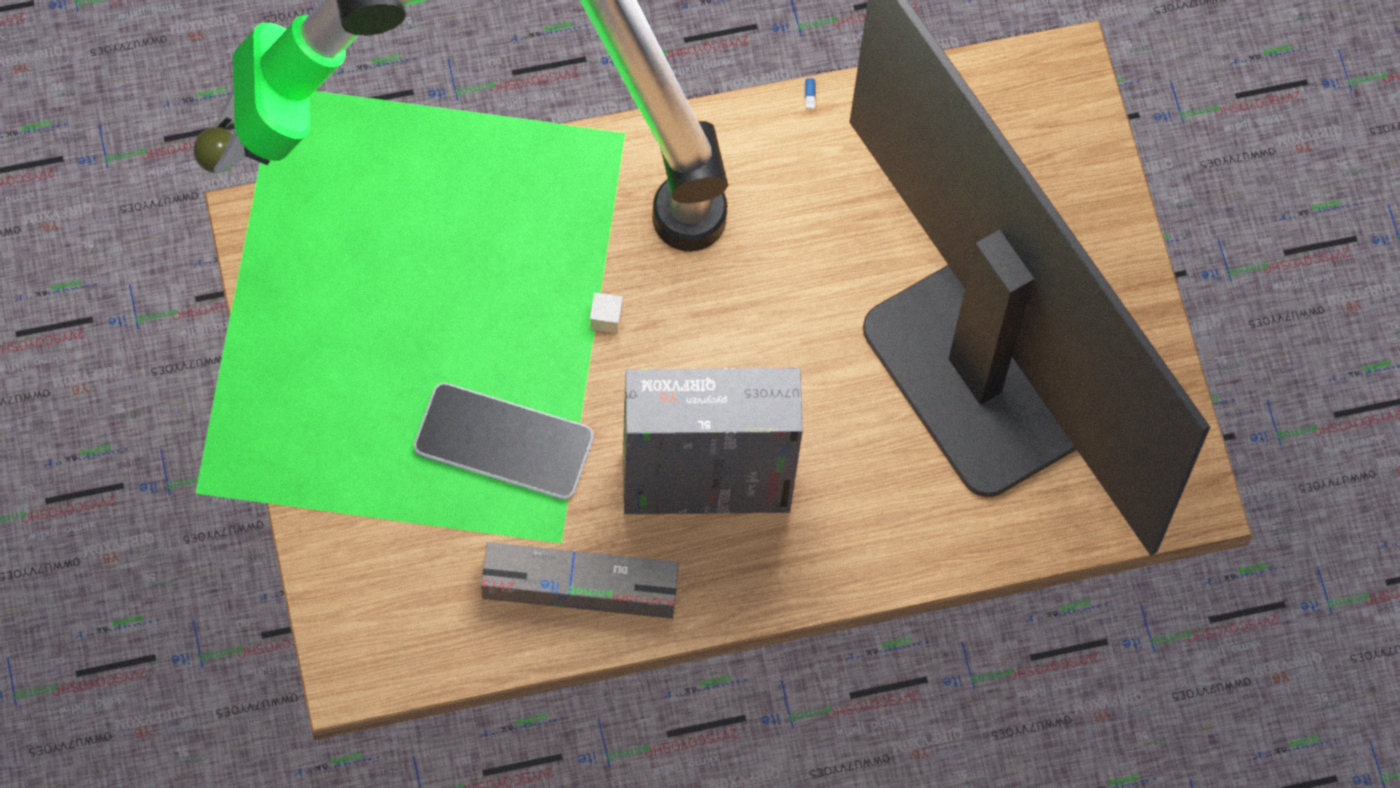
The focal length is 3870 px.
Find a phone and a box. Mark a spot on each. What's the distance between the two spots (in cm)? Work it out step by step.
Phone: at (504, 441), depth ≈ 361.5 cm
Box: at (711, 440), depth ≈ 342.6 cm
Offset across the image ≈ 19.3 cm
Depth offset = 361.5 − 342.6 = 18.9 cm
Total distance = √(offset across the image² + depth offset²) = √(19.3² + 18.9²) = 27.0 cm
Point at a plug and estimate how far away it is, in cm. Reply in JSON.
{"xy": [810, 93], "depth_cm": 375.5}
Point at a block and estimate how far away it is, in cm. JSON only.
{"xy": [606, 313], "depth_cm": 364.6}
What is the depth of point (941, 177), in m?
3.490
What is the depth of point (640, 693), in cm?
447.6
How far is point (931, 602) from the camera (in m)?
3.580
